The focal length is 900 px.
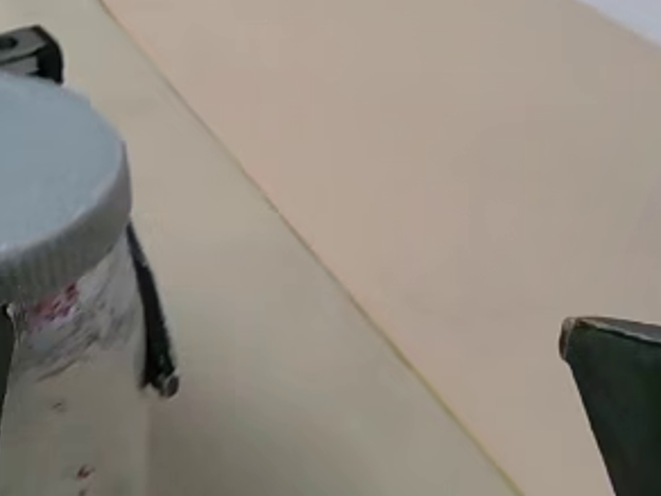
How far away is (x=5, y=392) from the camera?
0.107 meters

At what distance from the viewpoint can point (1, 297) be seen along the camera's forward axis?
10.8 cm

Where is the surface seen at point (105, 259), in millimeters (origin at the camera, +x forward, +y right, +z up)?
(121, -31, -2)

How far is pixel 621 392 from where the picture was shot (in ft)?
0.316

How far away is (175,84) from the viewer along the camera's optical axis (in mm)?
572

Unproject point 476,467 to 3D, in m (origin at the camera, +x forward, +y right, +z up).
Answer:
(0.356, 0.056, -0.085)

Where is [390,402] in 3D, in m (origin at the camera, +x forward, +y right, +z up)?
(0.377, 0.024, -0.064)

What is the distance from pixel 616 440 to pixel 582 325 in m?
0.014

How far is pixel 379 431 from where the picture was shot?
0.362 metres

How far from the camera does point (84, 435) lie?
133 millimetres

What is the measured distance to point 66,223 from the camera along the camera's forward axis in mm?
112

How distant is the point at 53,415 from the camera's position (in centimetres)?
12.5

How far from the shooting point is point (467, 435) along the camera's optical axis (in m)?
0.369
